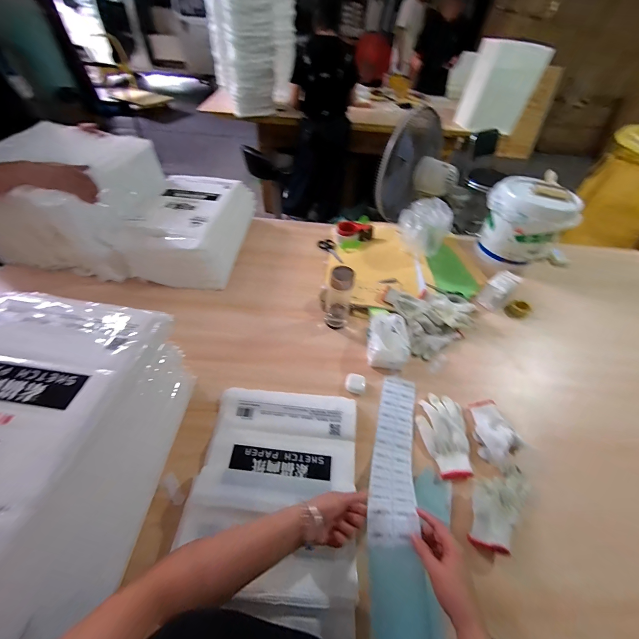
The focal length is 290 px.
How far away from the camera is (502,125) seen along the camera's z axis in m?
2.044

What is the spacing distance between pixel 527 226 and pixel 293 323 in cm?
84.9

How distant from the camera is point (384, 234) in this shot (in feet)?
3.615

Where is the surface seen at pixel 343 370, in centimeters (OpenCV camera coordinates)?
(6.2, 13.3, 74.6)

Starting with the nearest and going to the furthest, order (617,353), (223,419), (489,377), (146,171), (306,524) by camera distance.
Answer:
(306,524)
(223,419)
(489,377)
(617,353)
(146,171)

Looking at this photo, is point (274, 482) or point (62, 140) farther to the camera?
point (62, 140)

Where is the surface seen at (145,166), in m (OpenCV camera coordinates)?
(-0.613, -0.537, 1.008)

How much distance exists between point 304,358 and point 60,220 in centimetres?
80.5

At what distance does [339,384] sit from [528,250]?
32.50 inches

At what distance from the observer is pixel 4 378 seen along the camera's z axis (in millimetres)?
396

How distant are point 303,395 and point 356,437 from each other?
15.3cm

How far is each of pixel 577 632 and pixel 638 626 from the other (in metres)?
0.126

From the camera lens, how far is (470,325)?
85.2cm

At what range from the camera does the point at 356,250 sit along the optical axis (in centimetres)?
106.2

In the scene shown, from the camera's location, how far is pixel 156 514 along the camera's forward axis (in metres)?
0.526

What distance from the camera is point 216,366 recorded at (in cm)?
73.0

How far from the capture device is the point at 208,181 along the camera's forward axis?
105.5cm

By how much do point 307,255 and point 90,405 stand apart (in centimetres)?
80.5

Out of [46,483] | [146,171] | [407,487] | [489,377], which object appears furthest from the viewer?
[146,171]

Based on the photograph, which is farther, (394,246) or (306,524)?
(394,246)

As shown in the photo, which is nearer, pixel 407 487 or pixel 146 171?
pixel 407 487

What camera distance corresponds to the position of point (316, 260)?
103.3 centimetres

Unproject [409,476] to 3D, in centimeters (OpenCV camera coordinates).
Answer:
(17.8, 31.1, 56.6)
